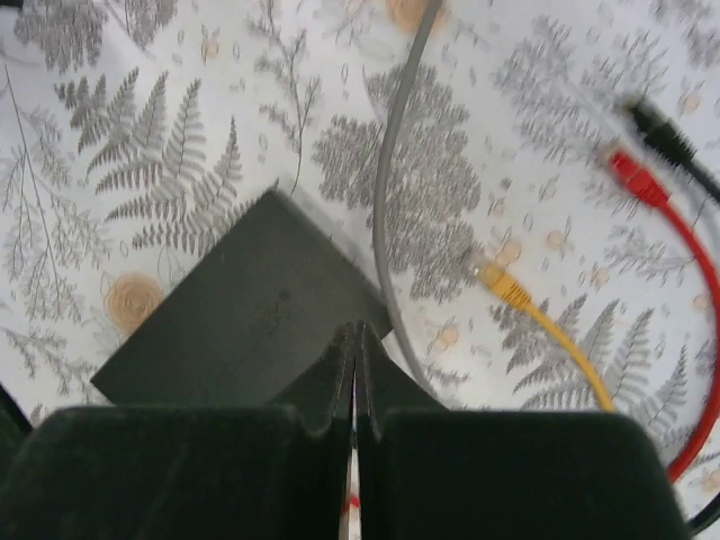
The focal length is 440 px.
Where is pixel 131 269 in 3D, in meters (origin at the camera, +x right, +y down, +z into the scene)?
(-0.141, -0.003, 0.271)

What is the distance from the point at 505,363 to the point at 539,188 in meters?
0.10

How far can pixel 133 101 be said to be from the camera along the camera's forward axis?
0.26 m

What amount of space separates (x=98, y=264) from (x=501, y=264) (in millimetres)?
244

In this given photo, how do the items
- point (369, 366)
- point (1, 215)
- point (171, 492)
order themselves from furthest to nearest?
point (1, 215), point (369, 366), point (171, 492)

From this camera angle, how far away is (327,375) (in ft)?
0.32

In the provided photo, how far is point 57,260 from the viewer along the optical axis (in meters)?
0.28

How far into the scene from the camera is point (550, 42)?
0.755 ft

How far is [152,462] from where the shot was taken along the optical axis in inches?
1.26

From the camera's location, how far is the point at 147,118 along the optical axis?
0.26m

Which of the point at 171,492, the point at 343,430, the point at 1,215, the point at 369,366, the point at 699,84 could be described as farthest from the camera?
the point at 1,215

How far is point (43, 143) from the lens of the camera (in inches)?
10.40

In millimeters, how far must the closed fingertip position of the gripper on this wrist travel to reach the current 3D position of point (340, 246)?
113

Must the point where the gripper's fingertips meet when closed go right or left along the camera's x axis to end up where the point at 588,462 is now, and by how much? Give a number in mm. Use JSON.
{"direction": "right", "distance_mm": 18}

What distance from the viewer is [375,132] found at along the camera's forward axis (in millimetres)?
245

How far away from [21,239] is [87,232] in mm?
45

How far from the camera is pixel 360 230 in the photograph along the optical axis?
0.25 meters

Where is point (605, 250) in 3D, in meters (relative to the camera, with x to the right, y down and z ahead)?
(0.136, -0.014, 0.243)

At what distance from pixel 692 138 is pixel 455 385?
7.26 inches

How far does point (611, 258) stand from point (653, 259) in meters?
0.02

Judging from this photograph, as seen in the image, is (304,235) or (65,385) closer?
(304,235)

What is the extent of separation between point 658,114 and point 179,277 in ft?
0.93

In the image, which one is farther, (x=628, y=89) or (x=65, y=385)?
(x=65, y=385)

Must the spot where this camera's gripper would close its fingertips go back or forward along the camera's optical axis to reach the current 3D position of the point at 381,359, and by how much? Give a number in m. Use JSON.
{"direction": "back", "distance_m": 0.043}

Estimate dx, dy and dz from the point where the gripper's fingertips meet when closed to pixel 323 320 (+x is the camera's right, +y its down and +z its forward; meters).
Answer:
(-0.018, 0.005, 0.088)

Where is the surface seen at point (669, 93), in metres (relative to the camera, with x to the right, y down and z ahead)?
(0.162, -0.095, 0.228)

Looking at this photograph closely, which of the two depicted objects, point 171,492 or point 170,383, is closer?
point 171,492
